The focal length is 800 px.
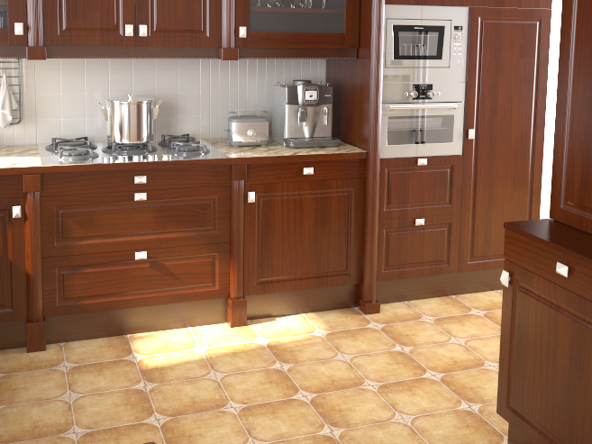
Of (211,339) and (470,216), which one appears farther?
(470,216)

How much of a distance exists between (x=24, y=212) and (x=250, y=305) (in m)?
1.14

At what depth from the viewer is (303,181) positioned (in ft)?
12.6

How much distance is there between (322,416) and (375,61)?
5.43 feet

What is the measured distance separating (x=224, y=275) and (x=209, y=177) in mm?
476

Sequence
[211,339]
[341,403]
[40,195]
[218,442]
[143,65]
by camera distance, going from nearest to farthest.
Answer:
1. [218,442]
2. [341,403]
3. [40,195]
4. [211,339]
5. [143,65]

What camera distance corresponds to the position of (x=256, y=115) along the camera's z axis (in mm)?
3986

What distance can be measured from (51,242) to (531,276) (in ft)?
6.74

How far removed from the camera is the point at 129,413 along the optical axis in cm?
305

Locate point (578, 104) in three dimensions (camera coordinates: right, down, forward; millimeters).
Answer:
(895, -369, 2473)

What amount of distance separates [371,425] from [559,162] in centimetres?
116

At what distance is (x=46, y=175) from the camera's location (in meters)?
3.44

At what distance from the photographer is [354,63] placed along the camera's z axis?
3.97 metres

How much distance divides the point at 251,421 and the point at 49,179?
4.42 feet

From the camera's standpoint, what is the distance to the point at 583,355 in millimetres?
2320

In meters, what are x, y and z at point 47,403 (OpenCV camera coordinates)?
(-0.93, 0.67, 3.13)

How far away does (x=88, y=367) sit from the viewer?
135 inches

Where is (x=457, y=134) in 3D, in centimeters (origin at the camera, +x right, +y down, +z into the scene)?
(83, -45, 407)

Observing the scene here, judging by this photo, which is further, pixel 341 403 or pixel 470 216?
pixel 470 216

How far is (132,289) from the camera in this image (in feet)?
12.1

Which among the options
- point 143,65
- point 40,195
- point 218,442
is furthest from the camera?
point 143,65

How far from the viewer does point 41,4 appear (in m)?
3.36

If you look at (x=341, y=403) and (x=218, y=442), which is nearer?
(x=218, y=442)
